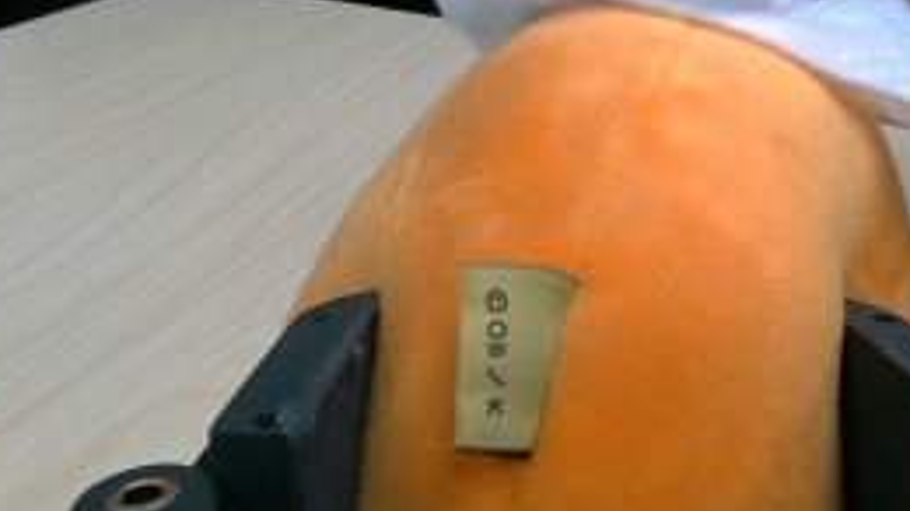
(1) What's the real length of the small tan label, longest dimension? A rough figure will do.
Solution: approx. 2 cm
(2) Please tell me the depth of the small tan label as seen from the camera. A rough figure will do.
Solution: approx. 8 cm
